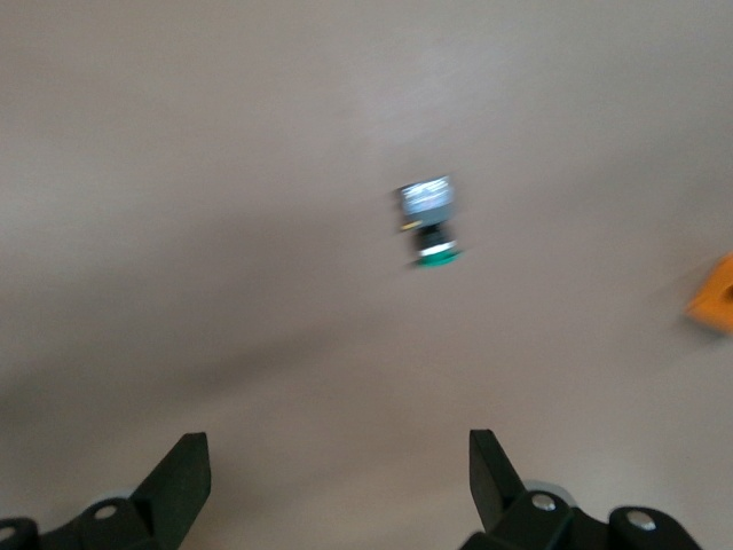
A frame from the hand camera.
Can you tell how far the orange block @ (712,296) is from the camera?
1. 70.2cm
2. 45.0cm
2
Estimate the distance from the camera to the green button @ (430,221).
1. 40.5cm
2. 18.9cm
1
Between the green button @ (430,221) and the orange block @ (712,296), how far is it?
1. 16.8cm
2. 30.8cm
2
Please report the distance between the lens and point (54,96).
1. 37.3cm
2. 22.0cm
1
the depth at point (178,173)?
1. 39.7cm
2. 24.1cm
1
